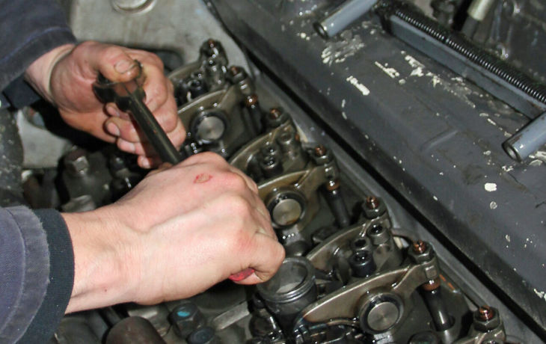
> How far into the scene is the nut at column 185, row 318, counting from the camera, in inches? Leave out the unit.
32.9
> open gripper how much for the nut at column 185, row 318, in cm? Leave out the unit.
2.5
